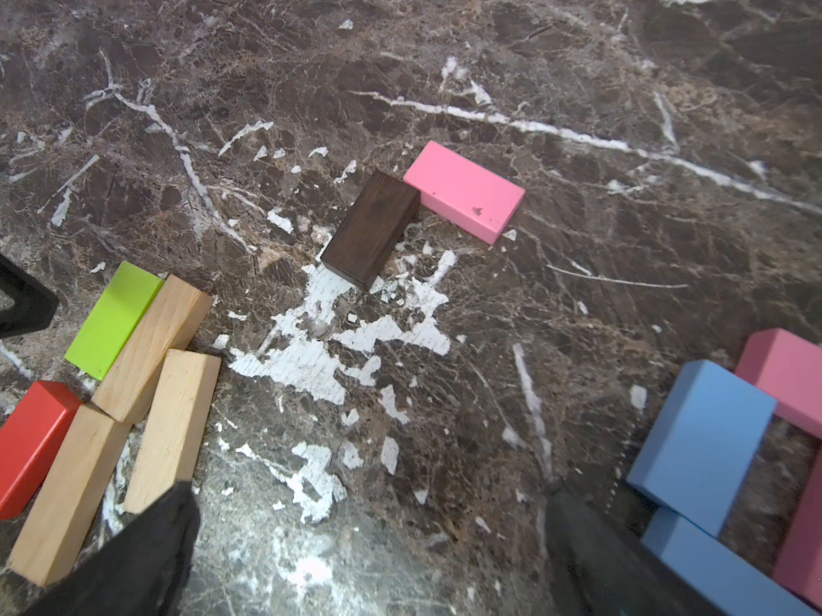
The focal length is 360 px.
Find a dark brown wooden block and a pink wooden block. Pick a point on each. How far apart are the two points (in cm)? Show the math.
Dark brown wooden block: pixel (360, 246), depth ~ 19.3 cm
Pink wooden block: pixel (466, 193), depth ~ 19.3 cm
Difference in the image plane ~ 6.3 cm
Depth difference = 19.3 - 19.3 = 0.0 cm
Distance = sqrt(difference in the image plane**2 + depth difference**2) = sqrt(6.3**2 + 0.0**2) = 6.3 cm
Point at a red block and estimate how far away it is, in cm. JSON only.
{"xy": [8, 473], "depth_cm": 18.5}
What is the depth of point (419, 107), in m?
0.23
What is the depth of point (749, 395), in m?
0.15
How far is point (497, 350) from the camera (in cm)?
18.3
